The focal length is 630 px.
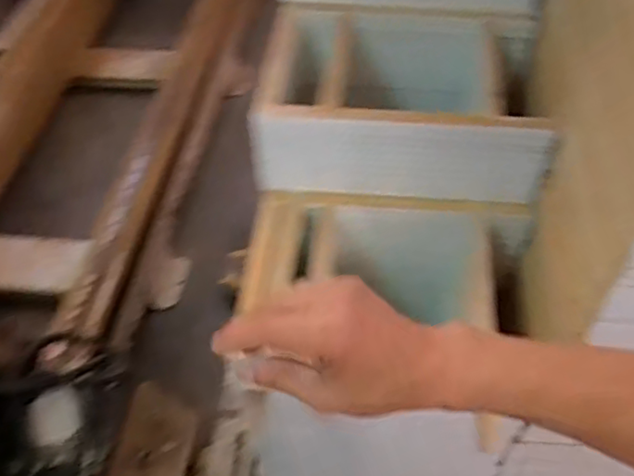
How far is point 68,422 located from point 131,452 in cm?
15.9

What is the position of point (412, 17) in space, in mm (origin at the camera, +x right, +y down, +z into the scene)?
(165, -379, 1076)

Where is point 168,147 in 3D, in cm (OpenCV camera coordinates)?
(-44.7, -27.4, 197.3)

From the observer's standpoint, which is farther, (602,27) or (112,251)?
(112,251)

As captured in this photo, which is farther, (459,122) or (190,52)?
(190,52)

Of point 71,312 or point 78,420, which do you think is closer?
point 78,420

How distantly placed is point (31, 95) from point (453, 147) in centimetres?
193.8

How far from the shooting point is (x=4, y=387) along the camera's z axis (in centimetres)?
118.8

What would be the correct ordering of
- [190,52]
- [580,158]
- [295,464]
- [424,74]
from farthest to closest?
[190,52]
[295,464]
[424,74]
[580,158]

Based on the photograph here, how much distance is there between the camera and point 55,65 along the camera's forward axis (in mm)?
2459

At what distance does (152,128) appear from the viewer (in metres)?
1.878

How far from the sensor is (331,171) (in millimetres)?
923

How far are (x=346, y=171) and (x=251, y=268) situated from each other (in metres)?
0.196

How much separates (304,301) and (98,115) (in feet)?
7.280

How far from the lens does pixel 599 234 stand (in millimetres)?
647

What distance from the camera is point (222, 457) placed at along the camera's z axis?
1.411 meters

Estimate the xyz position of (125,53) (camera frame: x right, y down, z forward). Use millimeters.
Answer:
(-798, -779, 2748)

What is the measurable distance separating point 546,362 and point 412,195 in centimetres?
56.9

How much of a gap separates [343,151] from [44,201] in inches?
60.43

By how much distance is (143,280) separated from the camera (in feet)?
6.193

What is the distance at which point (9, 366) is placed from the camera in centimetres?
118.1

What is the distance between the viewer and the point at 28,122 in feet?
7.638

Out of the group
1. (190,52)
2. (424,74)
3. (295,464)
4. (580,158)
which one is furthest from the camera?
(190,52)
